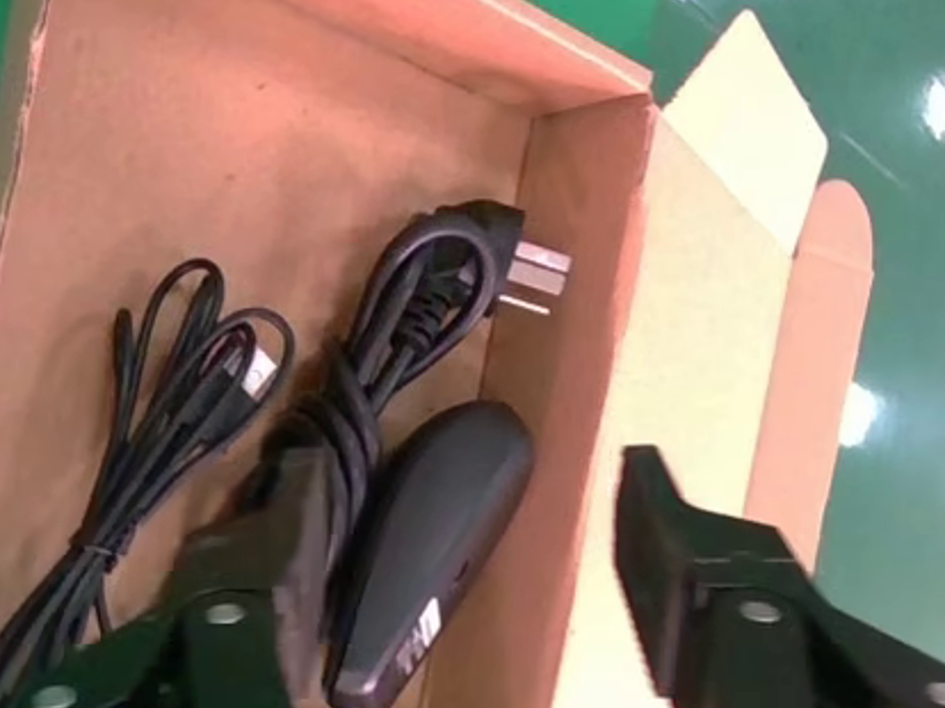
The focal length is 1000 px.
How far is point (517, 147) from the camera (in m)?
0.316
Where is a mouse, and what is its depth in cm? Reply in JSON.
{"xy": [430, 526], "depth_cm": 27.7}
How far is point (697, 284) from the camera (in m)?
0.362
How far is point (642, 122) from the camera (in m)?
0.284
